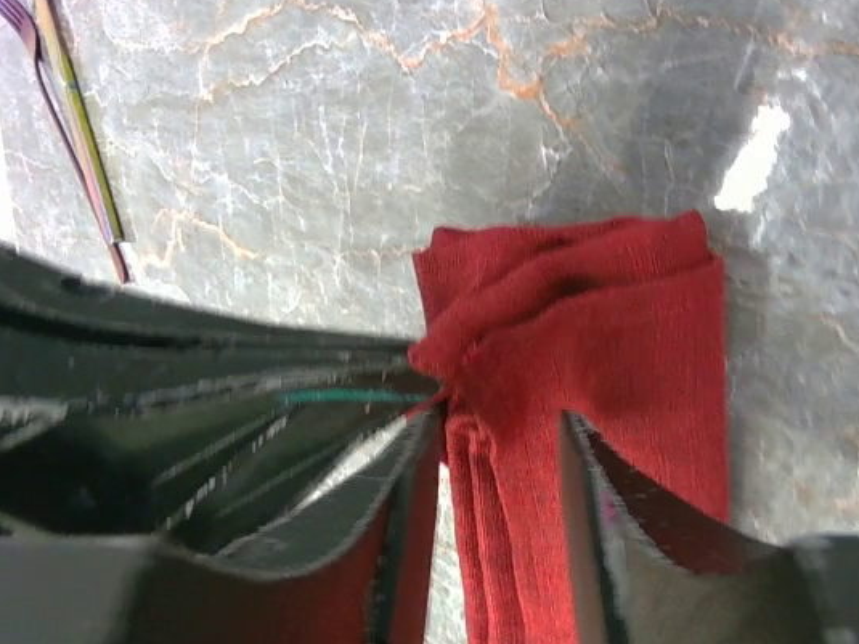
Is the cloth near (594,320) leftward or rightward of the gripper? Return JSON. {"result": "right"}
